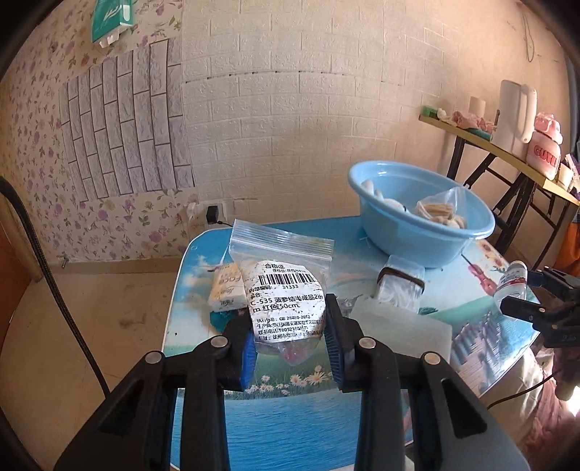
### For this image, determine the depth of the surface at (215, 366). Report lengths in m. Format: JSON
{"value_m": 0.064}

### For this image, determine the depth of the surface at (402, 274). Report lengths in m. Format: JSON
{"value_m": 0.229}

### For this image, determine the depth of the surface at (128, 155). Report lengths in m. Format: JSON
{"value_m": 0.636}

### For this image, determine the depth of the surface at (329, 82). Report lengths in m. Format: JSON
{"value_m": 0.592}

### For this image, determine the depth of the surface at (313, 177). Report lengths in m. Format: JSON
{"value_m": 0.812}

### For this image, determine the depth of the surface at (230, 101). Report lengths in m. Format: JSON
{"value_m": 0.601}

